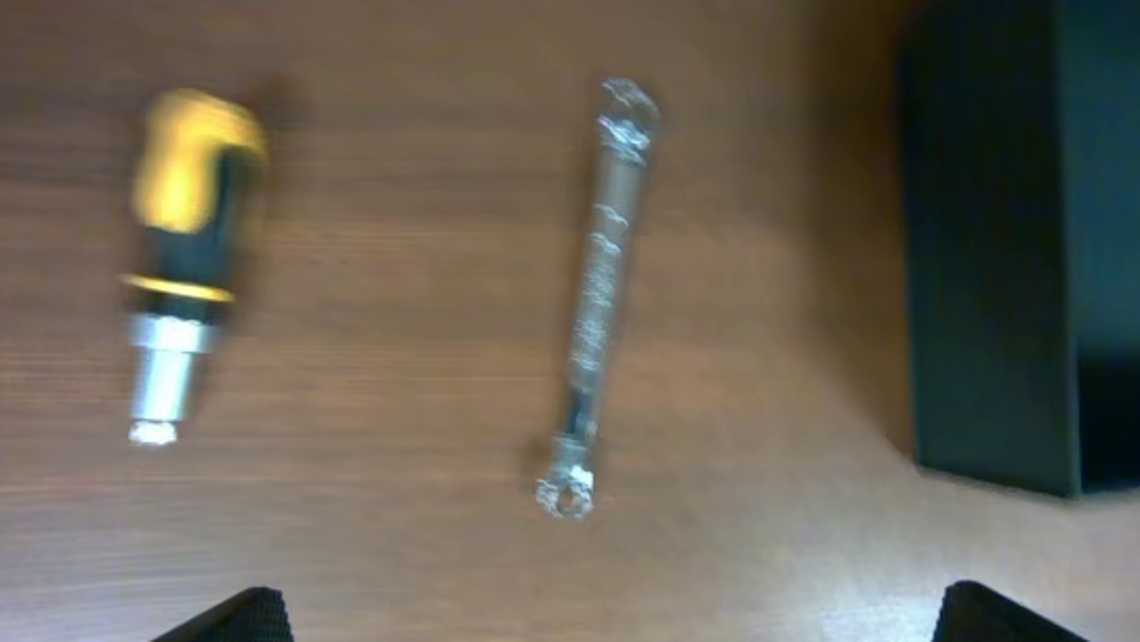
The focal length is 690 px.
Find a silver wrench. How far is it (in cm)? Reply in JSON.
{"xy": [627, 118], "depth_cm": 27.2}
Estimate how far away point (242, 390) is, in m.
0.250
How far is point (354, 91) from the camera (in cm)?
25.6
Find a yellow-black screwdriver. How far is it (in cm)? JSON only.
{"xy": [202, 167], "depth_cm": 21.9}
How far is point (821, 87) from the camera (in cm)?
28.6
